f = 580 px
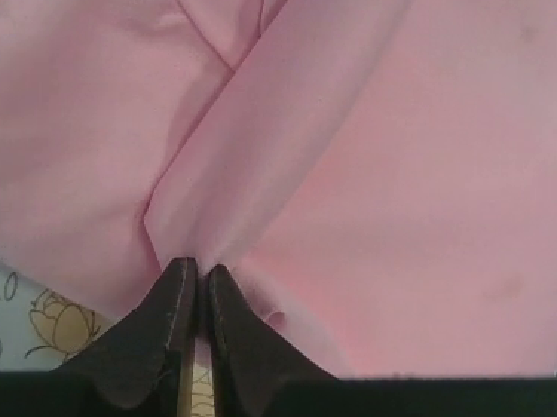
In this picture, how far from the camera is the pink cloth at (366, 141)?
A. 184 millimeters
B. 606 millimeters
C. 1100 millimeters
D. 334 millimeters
A
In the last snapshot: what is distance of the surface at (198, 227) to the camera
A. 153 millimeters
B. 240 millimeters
A
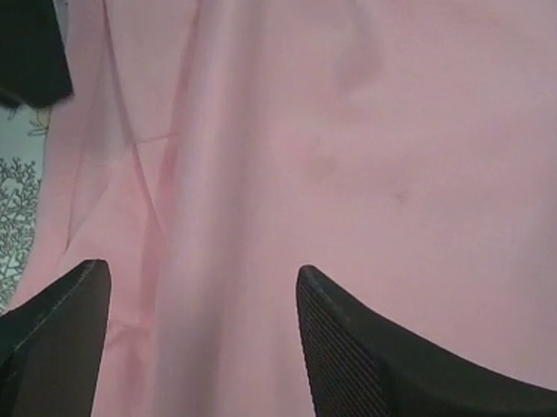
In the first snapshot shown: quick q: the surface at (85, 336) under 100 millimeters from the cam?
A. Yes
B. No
B
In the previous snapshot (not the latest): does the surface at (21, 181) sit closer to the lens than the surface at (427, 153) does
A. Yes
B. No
A
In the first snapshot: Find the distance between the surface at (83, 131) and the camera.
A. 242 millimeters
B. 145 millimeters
B
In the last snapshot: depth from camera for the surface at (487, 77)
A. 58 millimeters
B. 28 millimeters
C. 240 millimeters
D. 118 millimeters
C
